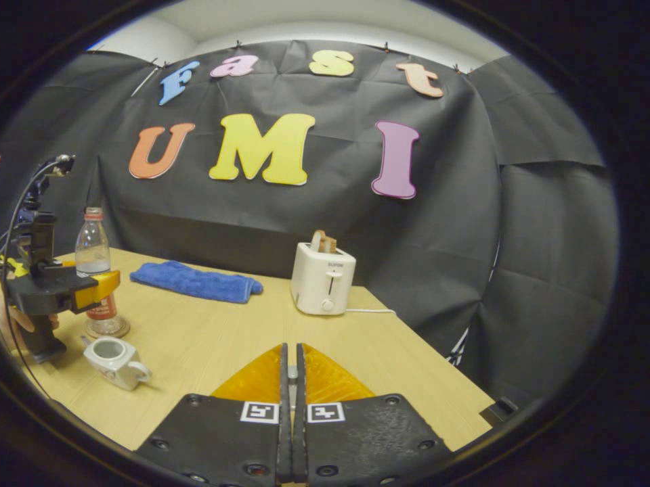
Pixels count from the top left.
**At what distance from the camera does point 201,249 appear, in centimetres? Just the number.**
69.4

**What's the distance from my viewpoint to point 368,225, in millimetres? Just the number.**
700

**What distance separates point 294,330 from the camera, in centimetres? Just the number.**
42.1

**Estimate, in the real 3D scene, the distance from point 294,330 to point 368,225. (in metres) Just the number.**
0.441

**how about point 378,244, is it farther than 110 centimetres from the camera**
Nope

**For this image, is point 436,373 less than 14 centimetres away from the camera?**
Nope

